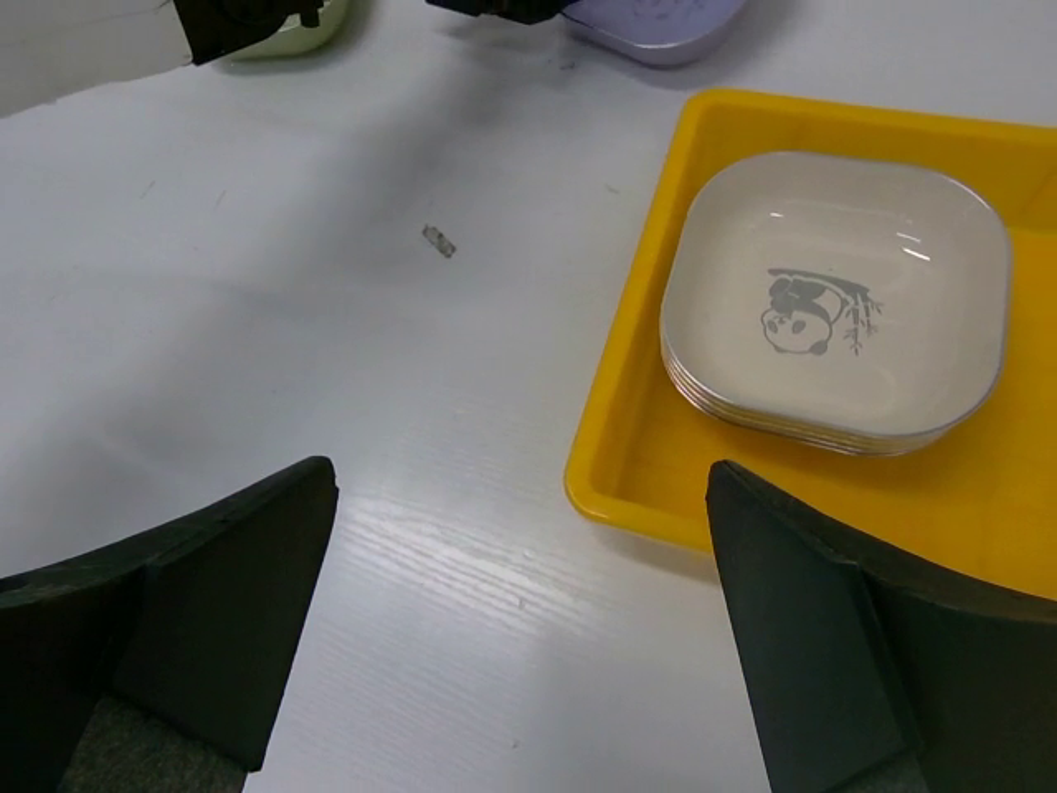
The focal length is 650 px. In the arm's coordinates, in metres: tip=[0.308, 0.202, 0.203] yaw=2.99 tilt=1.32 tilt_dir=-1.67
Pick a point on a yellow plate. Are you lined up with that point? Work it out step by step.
Yellow plate: pixel (966, 503)
Where the gripper would land if it went straight down: (599, 595)
Error right in the picture ~ 0.175 m
Error up in the picture ~ 0.039 m
Picture right, in the arm's axes = (cos(yaw), sin(yaw)) = (cos(2.99), sin(2.99)) = (-0.989, 0.151)
Picture up, in the arm's axes = (-sin(yaw), cos(yaw)) = (-0.151, -0.989)
Move = error right * picture right + error up * picture up = 0.175 * (-0.989, 0.151) + 0.039 * (-0.151, -0.989) = (-0.179, -0.012) m
Target = tip + move = (0.308, 0.202) + (-0.179, -0.012) = (0.129, 0.190) m
Distance to move = sqrt((-0.179)**2 + (-0.012)**2) = 0.179 m
Lined up (within 0.02 m)? 0.179 >= 0.02, so no
